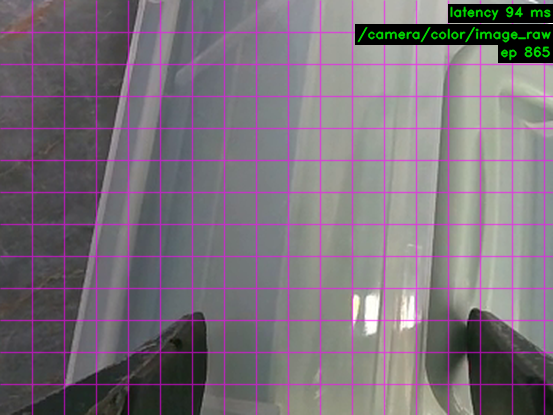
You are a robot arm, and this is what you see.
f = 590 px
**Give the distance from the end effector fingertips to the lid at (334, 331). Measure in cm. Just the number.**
1.8

